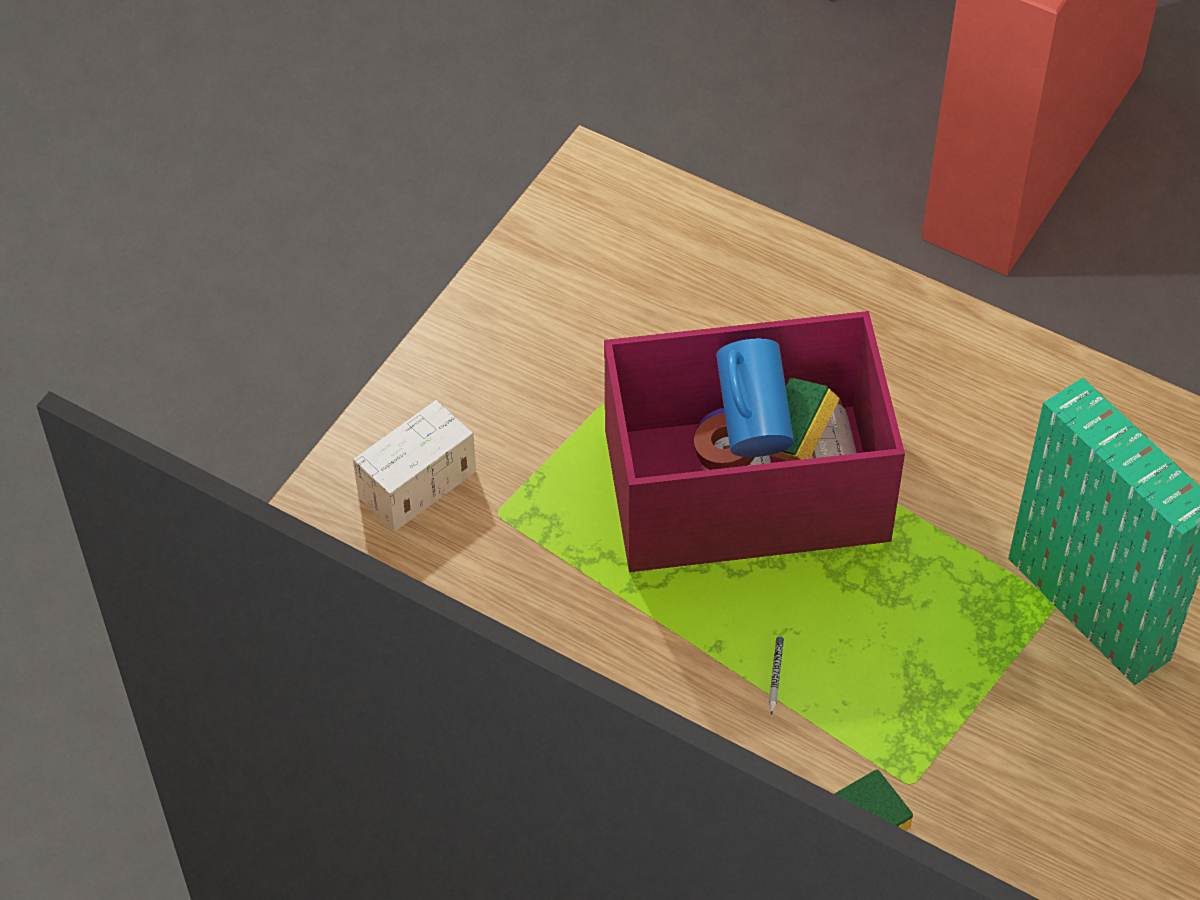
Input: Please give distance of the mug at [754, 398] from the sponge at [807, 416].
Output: 8 centimeters
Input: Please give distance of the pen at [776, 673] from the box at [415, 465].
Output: 47 centimeters
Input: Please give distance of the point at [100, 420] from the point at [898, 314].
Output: 108 centimeters
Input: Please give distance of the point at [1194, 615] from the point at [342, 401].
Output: 172 centimeters
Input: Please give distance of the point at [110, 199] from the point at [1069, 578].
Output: 220 centimeters
